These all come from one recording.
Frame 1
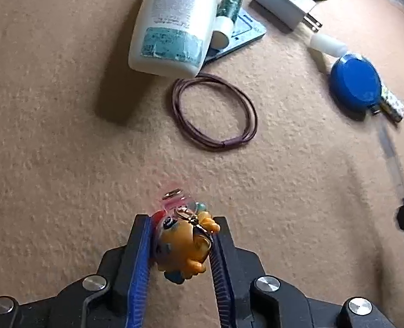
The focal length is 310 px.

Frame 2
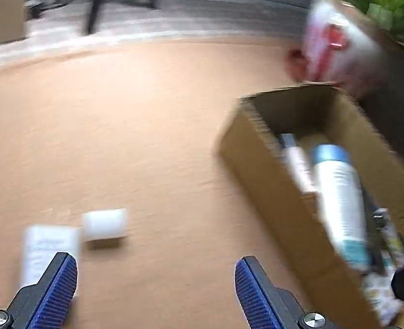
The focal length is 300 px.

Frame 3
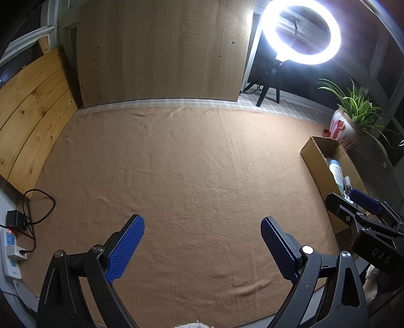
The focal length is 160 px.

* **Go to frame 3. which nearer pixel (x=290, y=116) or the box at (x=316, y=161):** The box at (x=316, y=161).
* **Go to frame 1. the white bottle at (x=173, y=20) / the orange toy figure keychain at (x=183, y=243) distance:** 12 cm.
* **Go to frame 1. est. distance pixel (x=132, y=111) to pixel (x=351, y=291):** 18 cm.
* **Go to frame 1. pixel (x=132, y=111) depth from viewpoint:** 17 cm.
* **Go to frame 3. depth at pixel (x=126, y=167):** 29 cm.
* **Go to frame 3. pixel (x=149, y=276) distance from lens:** 19 cm.
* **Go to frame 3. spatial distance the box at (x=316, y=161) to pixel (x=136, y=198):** 42 cm.
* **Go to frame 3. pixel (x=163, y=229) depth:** 23 cm.
